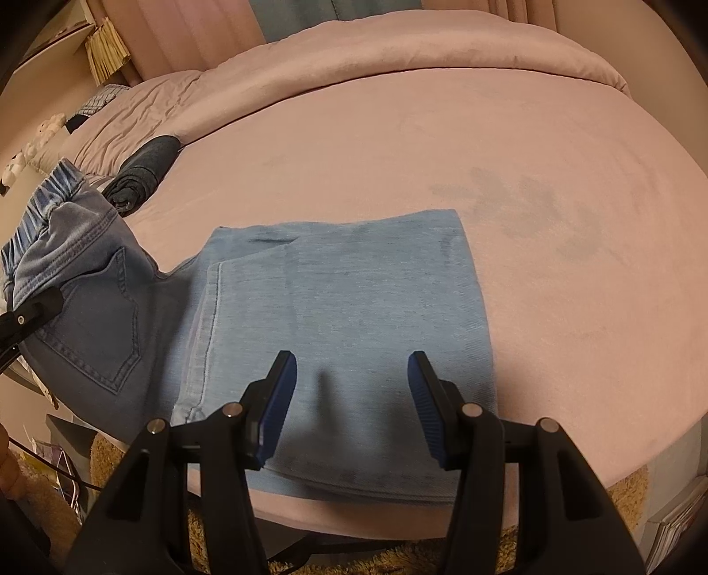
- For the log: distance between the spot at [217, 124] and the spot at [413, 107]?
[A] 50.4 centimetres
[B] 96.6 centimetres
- A
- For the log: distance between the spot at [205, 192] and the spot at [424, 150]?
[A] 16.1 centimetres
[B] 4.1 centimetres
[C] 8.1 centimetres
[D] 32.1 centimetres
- D
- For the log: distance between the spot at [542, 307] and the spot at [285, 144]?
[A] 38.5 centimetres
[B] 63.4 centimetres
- A
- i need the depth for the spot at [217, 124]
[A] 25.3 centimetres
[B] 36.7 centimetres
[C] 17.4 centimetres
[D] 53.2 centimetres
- D
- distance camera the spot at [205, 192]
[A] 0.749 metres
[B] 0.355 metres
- B
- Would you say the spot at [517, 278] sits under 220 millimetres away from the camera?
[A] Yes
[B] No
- A
